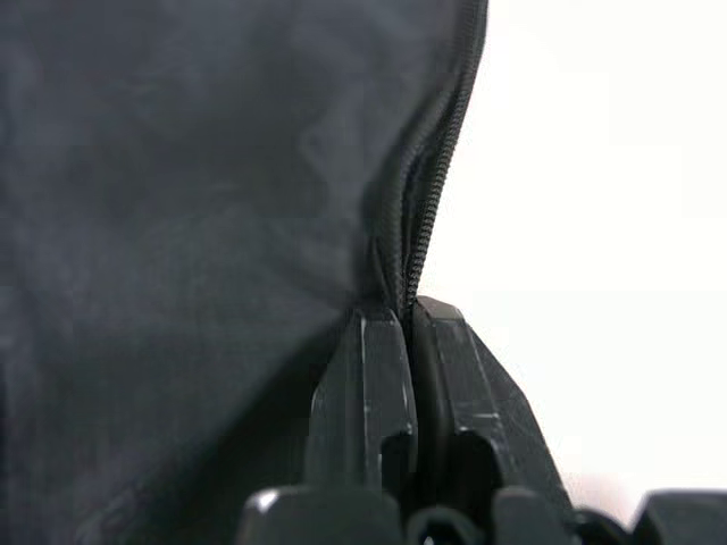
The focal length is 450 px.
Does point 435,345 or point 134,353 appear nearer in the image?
point 435,345

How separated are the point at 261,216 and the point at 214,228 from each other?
1.2 cm

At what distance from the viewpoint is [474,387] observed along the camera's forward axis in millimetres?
66

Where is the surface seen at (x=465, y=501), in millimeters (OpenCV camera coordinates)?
(14, 31, 61)

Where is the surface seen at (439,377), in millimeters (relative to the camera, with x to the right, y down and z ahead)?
(11, 16, 67)

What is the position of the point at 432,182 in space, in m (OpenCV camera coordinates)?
(0.016, -0.021, 0.103)

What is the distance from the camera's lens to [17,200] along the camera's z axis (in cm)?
11.3

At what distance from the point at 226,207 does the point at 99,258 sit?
33 millimetres

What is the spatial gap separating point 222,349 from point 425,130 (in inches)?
2.75

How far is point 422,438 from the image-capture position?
6.5 centimetres

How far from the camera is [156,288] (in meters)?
0.105

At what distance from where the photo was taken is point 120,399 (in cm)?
9.4

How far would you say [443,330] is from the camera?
7.5cm

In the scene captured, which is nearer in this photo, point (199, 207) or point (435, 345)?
point (435, 345)

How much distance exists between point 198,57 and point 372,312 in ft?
0.339

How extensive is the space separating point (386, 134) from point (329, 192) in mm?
21

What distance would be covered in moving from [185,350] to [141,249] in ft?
0.098

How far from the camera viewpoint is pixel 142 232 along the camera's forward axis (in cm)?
11.2

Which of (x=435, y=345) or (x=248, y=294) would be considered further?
(x=248, y=294)

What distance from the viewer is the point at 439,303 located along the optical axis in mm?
85

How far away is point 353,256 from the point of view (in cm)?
10.5
